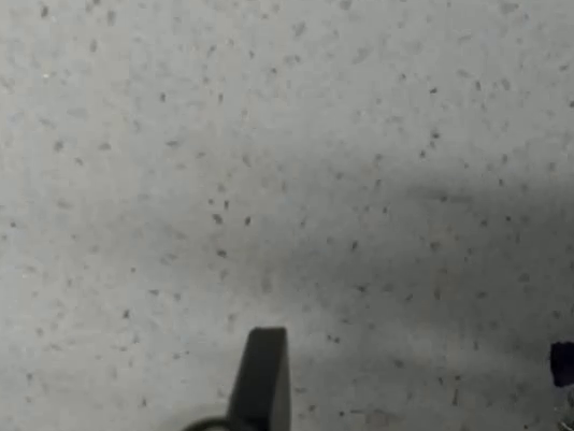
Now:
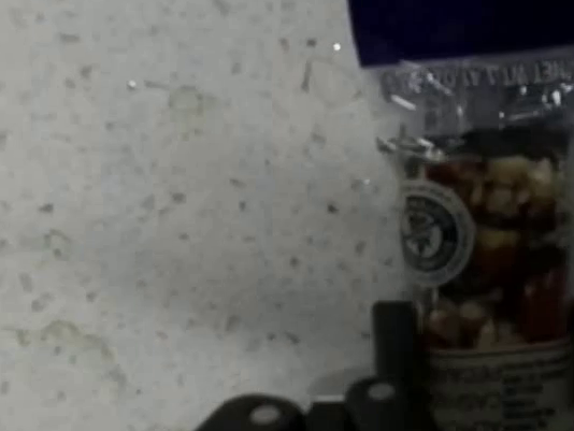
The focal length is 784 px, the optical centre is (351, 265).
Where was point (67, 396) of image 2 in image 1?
out of view
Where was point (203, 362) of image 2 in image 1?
out of view
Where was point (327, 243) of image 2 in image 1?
out of view
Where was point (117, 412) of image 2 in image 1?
out of view
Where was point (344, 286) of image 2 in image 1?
out of view
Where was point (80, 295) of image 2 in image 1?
out of view
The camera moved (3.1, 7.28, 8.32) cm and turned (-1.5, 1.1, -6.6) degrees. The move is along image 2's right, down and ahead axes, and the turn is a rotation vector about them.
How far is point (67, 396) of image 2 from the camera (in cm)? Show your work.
Same point in image 1: out of view, so can't triangulate
Estimated depth ~ 18.1 cm
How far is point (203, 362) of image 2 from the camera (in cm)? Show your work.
Same point in image 1: out of view, so can't triangulate
Estimated depth ~ 17.6 cm
